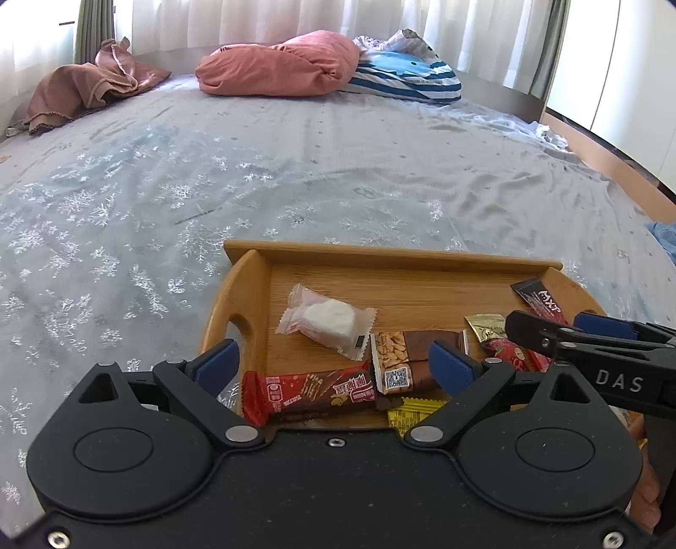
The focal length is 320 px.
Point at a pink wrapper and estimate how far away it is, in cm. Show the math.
Pixel: (327, 323)
Edge pixels: (286, 308), (368, 336)
Apparent size = √((368 − 286)² + (336 − 308)²) = 87 px
Actual size ≈ 6.2 cm
Distance from the camera = focal length × actual size ÷ apparent size = 320 × 6.2 ÷ 87 = 22.8 cm
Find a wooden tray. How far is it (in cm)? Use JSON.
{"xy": [392, 253], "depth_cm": 28.2}
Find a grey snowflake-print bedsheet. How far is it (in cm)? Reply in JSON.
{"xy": [253, 178], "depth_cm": 38.4}
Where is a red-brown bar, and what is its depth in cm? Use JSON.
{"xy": [312, 395], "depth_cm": 17.1}
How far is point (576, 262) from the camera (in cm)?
35.9
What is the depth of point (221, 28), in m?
1.055
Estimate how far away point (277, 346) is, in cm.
21.2
